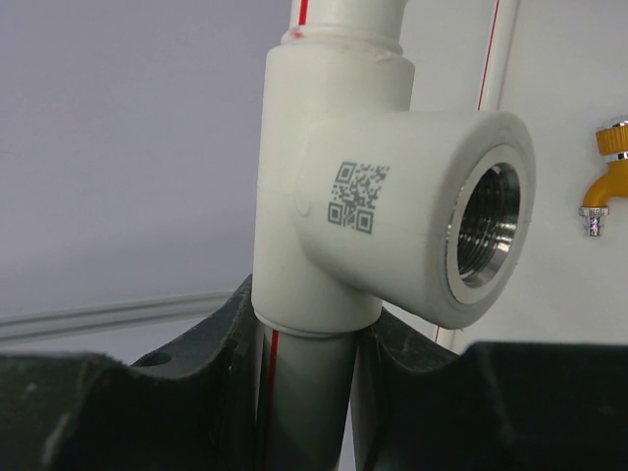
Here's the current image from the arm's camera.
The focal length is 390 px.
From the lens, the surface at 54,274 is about 52.6cm away.
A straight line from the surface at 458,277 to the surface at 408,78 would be 4.8cm long.
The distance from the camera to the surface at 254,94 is 52.1cm.
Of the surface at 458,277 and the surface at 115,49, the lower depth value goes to the surface at 458,277.
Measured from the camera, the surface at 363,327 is 9.5cm away.
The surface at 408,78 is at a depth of 9.1cm.
